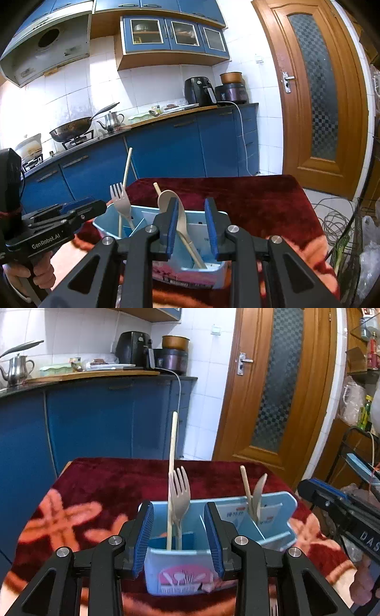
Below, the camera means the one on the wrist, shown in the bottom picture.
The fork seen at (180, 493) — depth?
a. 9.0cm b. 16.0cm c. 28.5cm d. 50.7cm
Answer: b
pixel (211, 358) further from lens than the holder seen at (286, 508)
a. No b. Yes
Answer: b
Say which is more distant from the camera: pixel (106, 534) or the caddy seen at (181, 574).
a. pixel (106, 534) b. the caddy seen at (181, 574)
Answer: a
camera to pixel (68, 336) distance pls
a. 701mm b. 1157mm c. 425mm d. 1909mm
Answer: a
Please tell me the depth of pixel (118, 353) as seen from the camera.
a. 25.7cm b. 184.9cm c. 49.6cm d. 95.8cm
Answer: d
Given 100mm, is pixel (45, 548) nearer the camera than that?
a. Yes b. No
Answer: b
